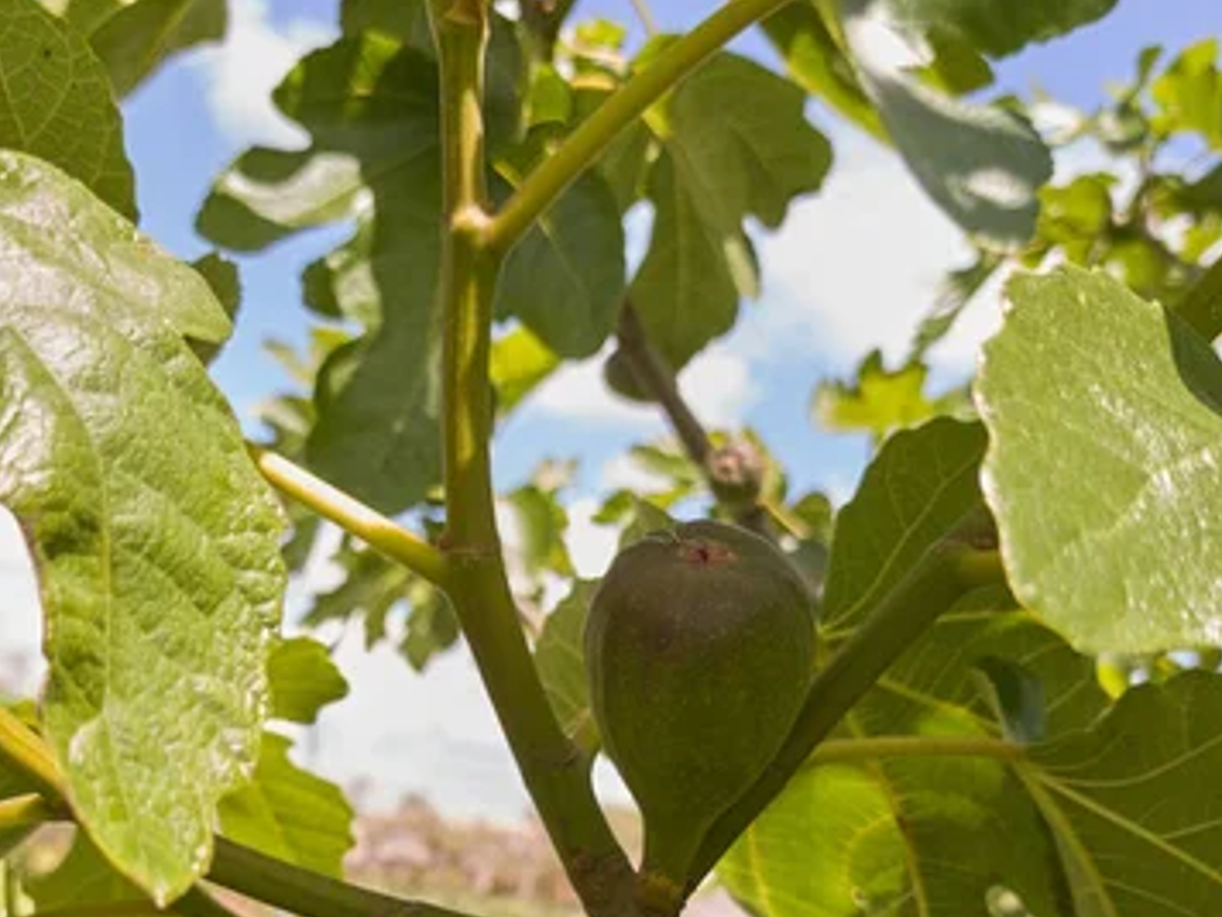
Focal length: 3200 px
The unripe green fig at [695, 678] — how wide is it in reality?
approx. 34 millimeters
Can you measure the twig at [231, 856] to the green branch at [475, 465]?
approx. 71 millimeters
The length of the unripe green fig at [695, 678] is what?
approx. 57 millimeters
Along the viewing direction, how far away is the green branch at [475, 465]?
approx. 497 millimeters
